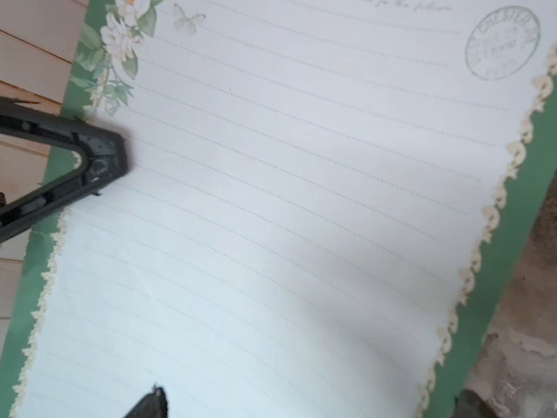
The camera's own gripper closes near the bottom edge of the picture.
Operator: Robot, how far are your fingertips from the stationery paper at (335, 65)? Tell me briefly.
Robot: About 10.5 cm straight-line.
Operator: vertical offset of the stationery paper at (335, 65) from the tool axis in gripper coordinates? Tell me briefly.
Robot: You'd move 6.4 cm up.
